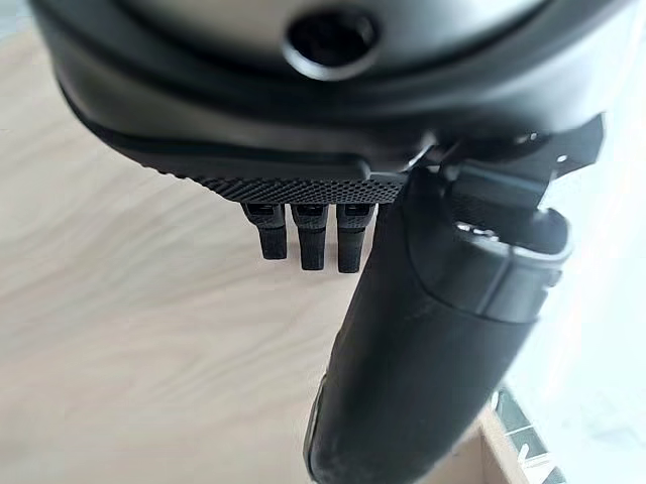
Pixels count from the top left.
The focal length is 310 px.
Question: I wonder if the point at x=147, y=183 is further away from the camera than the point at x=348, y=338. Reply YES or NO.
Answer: YES

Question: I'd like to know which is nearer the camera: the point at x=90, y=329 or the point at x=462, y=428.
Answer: the point at x=462, y=428

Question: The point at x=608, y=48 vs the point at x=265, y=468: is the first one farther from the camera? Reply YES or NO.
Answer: NO

